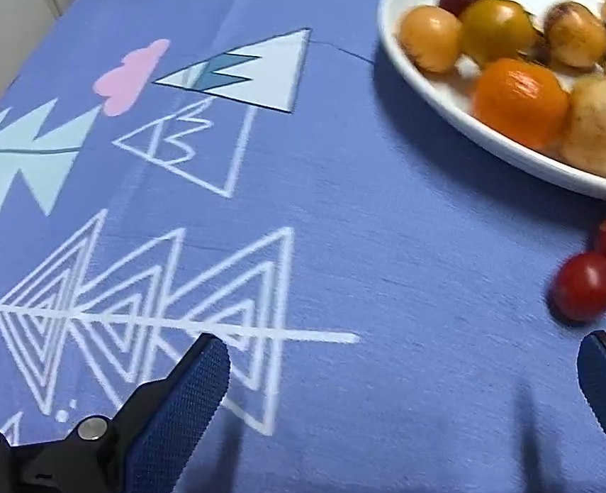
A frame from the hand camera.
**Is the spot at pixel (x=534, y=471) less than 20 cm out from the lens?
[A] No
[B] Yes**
B

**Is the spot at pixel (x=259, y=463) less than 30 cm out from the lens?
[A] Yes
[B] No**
A

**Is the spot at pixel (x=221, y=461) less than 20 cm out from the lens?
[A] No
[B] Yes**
B

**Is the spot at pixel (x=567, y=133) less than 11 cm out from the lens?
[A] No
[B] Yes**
A

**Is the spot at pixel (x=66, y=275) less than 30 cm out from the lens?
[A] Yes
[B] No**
A

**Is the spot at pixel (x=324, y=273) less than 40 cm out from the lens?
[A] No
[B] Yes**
B

